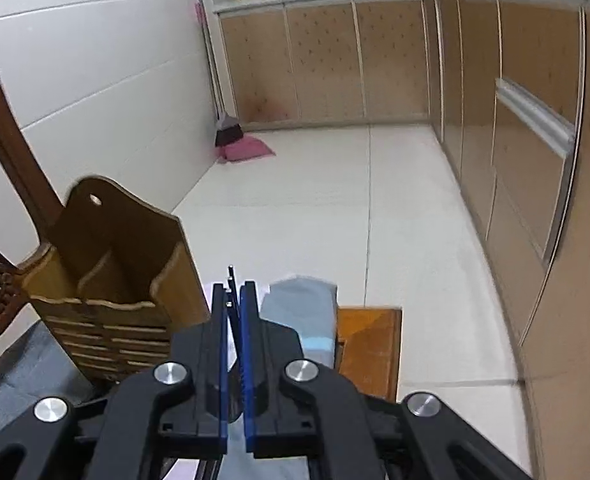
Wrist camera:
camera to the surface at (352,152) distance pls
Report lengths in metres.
roughly 1.88 m
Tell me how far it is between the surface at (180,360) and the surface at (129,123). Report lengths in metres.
roughly 1.32 m
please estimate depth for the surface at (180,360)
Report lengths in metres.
roughly 0.09 m
